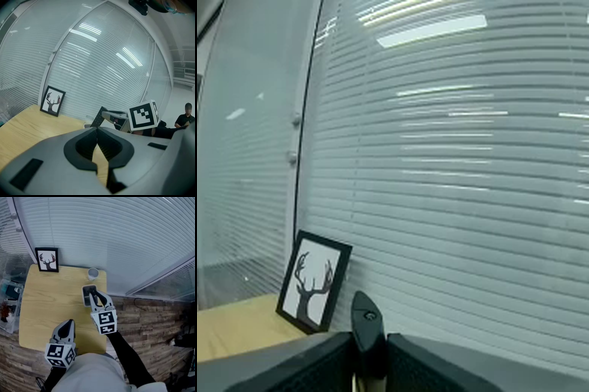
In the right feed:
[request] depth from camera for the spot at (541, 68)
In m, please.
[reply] 0.305 meters.
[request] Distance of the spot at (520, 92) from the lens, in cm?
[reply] Approximately 32.1 centimeters.
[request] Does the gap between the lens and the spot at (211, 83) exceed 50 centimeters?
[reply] Yes.
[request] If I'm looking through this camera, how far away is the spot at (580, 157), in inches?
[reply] Its depth is about 10.9 inches.
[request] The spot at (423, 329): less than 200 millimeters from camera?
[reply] No.
